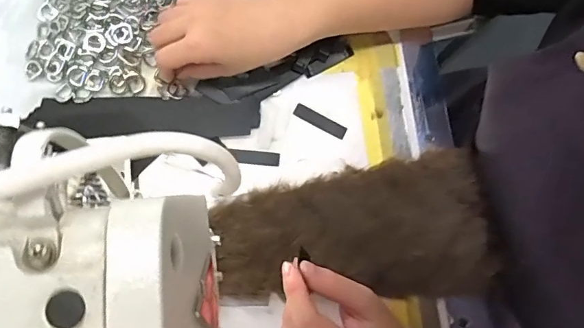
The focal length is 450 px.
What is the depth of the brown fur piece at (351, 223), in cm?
38.5
